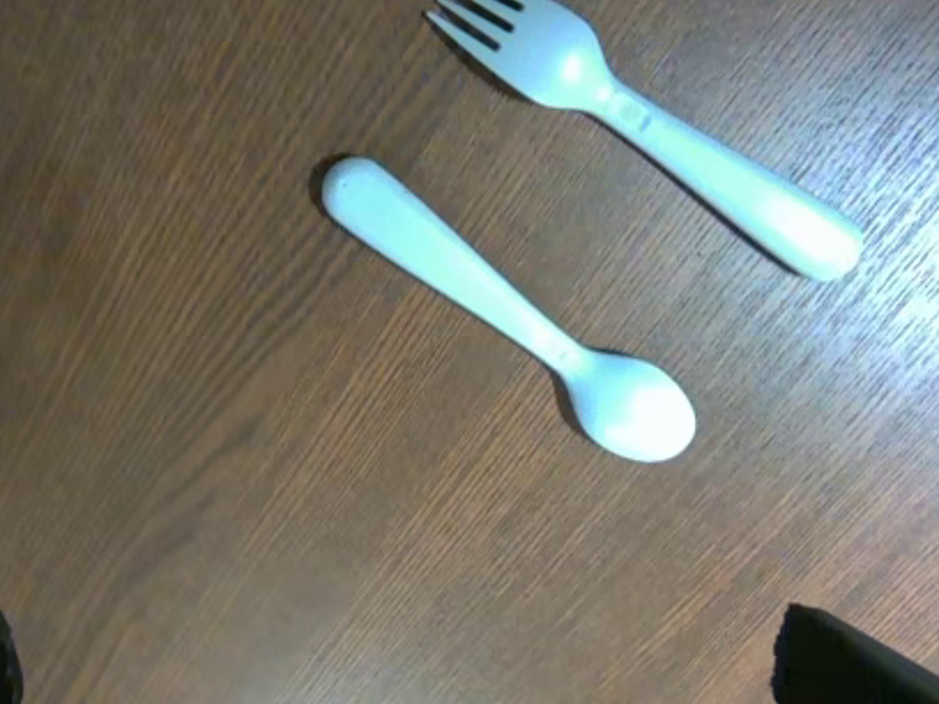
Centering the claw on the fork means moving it 4 cm right and 7 cm up.
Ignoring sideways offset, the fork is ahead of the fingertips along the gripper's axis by 17 cm.
